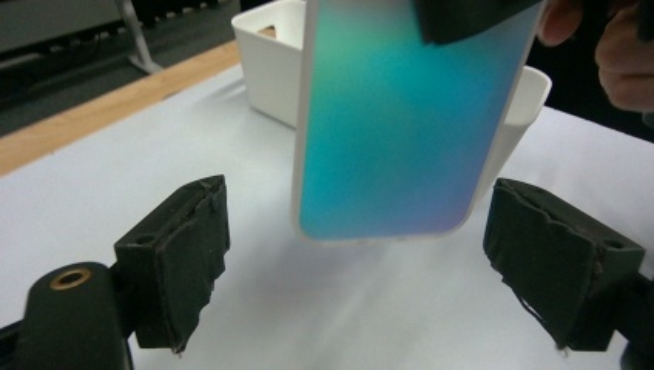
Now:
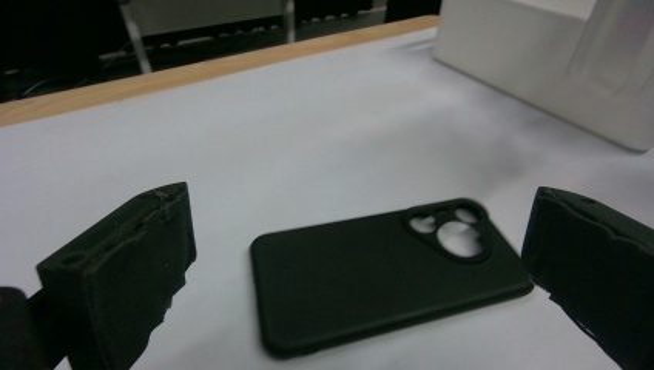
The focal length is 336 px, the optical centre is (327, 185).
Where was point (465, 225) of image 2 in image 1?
out of view
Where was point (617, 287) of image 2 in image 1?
on the gripper
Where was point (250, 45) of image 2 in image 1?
[95, 58]
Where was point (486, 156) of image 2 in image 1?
[303, 263]
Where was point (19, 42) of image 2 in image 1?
out of view
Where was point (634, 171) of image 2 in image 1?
[462, 236]
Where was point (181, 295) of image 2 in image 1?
out of view
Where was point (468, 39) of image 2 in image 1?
[276, 88]
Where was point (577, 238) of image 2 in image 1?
on the gripper
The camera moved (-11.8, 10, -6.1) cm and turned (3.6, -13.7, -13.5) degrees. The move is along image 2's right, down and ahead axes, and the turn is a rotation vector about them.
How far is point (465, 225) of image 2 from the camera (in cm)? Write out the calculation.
Same point in image 1: out of view, so can't triangulate
Depth ≈ 22.9 cm
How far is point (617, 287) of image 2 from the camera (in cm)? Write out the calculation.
Same point in image 1: it moves with the camera, so can't triangulate
Depth ≈ 6.6 cm
